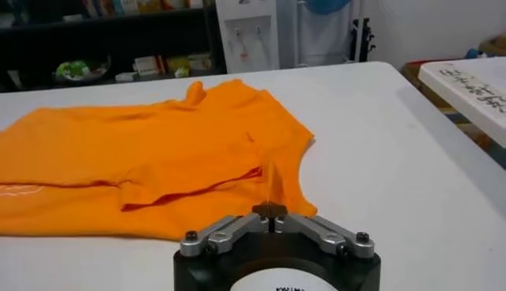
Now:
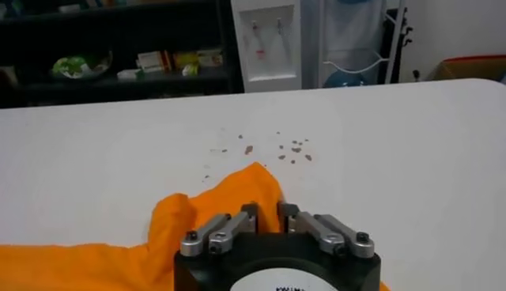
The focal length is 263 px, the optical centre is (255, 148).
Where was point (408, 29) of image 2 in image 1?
[370, 36]
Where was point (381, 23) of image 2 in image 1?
[349, 31]
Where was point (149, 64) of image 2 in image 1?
[144, 67]
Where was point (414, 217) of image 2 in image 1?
[308, 125]
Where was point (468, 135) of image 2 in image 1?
[356, 90]
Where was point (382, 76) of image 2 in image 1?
hidden
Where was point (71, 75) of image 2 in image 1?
[72, 78]
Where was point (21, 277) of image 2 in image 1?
[87, 160]
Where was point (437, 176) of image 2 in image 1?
[329, 109]
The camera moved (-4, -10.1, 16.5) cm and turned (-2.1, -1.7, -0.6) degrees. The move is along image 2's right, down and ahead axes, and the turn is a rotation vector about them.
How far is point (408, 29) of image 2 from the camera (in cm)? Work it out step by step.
Match in image 1: (370, 36)
Lens distortion: small
With the camera's turn undone = (370, 36) rotated by (2.1, 1.7, 0.6) degrees = (383, 24)
Parallax in x = 383 - 408 = -25 px
Pixels from centre = 383 - 255 = 128 px
Depth = (focal length * move right - pixels from centre * move ahead) / parallax = (263 * (-4) - 128 * 16.5) / (-25) = (-1052 - 2112) / (-25) = -3164 / (-25) = 126.6 cm
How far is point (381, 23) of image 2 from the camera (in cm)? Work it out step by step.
Match in image 1: (349, 31)
Lens distortion: small
With the camera's turn undone = (349, 31) rotated by (2.1, 1.7, 0.6) degrees = (361, 19)
Parallax in x = 361 - 381 = -20 px
Pixels from centre = 361 - 255 = 106 px
Depth = (focal length * move right - pixels from centre * move ahead) / parallax = (263 * (-4) - 106 * 16.5) / (-20) = (-1052 - 1749) / (-20) = -2801 / (-20) = 140.1 cm
